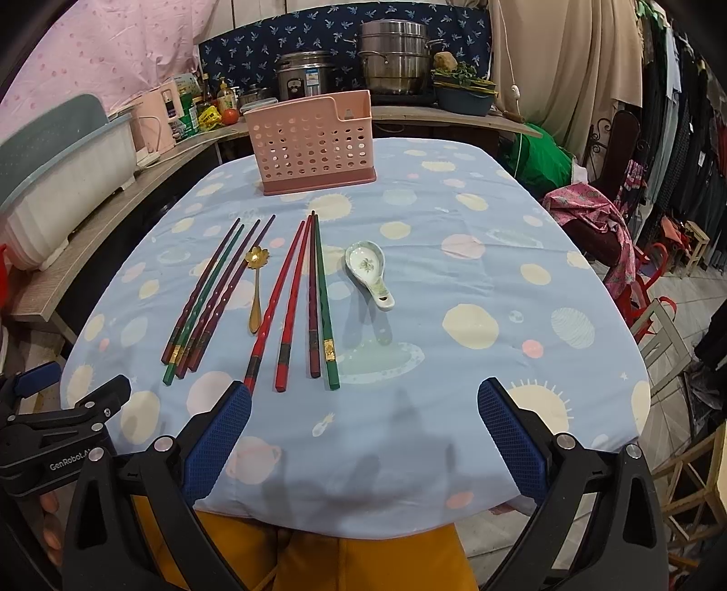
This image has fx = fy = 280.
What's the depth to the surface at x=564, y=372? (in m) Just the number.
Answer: 0.179
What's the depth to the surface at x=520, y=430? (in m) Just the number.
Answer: 0.075
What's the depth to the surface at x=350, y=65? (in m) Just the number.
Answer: 0.978
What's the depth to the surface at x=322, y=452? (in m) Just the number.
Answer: 0.160
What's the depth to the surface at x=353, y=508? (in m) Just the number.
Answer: 0.136
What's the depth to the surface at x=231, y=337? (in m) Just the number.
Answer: 0.226
